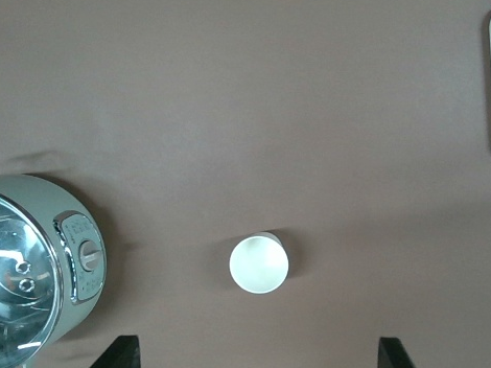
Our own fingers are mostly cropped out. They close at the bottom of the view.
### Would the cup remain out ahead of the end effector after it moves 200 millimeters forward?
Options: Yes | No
Yes

